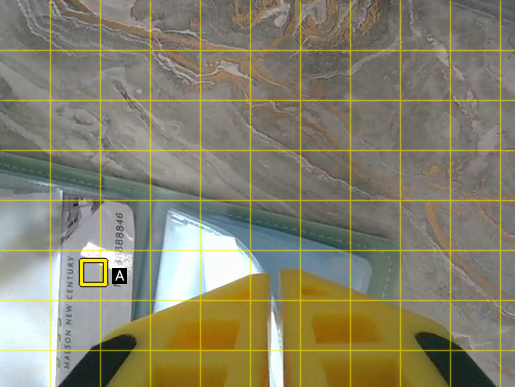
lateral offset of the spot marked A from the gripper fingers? 5.9 cm to the left or so.
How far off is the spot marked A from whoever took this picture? The camera is 13.2 cm from the spot marked A.
